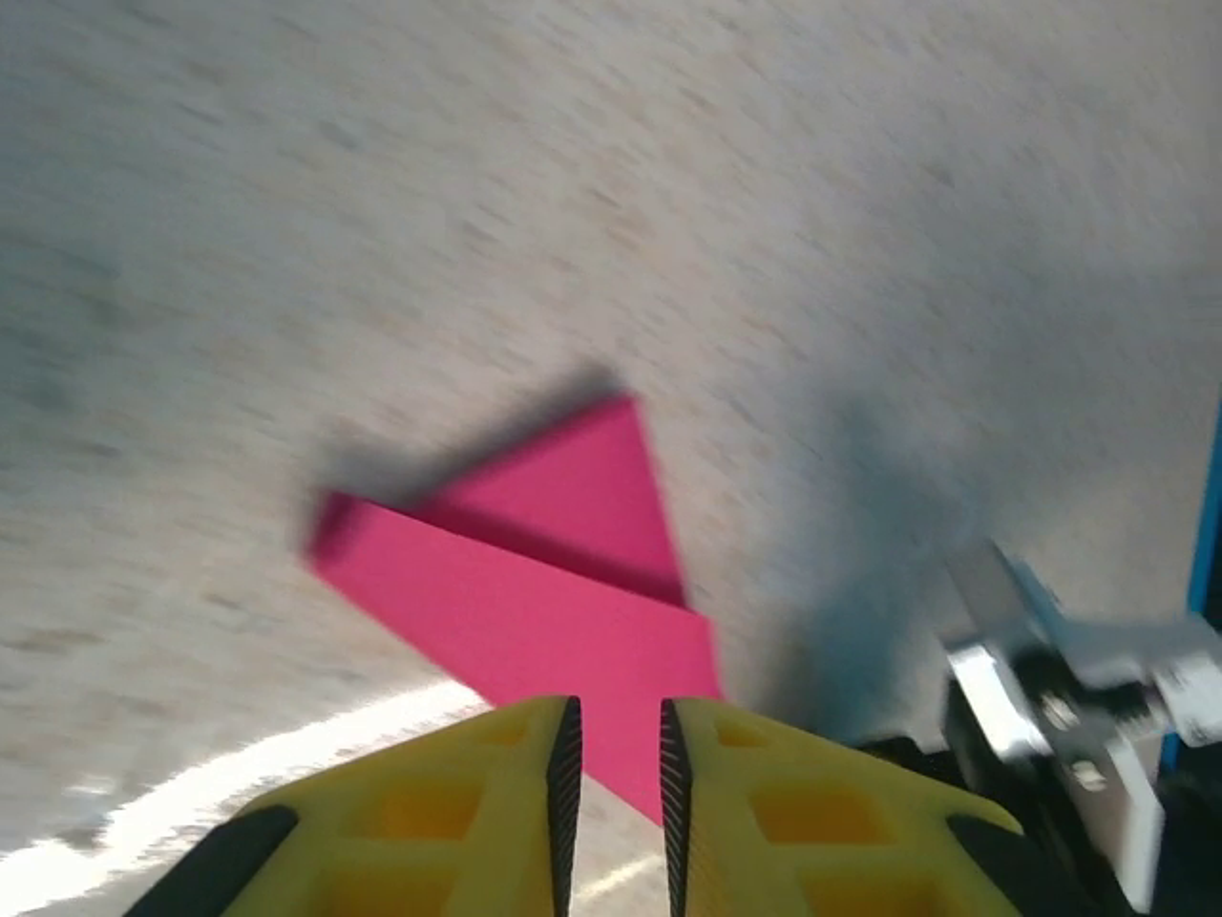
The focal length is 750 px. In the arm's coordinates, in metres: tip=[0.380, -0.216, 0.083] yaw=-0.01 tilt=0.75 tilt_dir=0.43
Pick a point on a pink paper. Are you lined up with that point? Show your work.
Pink paper: pixel (531, 577)
Going straight down, the gripper lands at: (398, 584)
Error right in the image ≈ 0.030 m
Error up in the image ≈ -0.005 m
Image right, in the arm's axes = (cos(yaw), sin(yaw)) = (cos(-0.01), sin(-0.01)) = (1.000, -0.010)
Image up, in the arm's axes = (-sin(yaw), cos(yaw)) = (0.010, 1.000)
Move = error right · image right + error up · image up = 0.030 · (1.000, -0.010) + (-0.005) · (0.010, 1.000) = (0.030, -0.005) m
New position = tip + move = (0.380, -0.216) + (0.030, -0.005) = (0.410, -0.221) m
Distance to move = √(0.030² + (-0.005)²) = 0.030 m
Lined up (within 0.02 m)? 0.030 ≥ 0.02, so no
